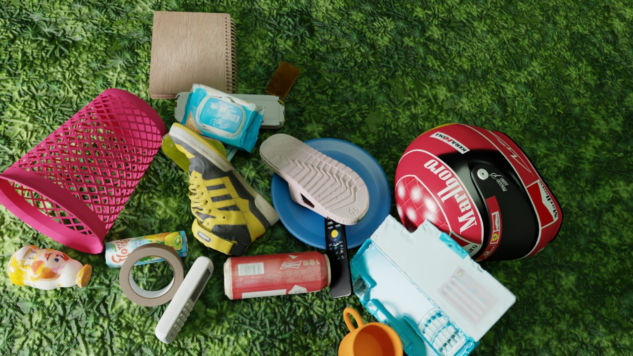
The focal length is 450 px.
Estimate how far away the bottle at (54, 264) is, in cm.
69.5
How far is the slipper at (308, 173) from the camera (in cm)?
80.1
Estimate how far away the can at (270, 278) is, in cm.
74.3
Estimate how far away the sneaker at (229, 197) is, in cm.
73.1
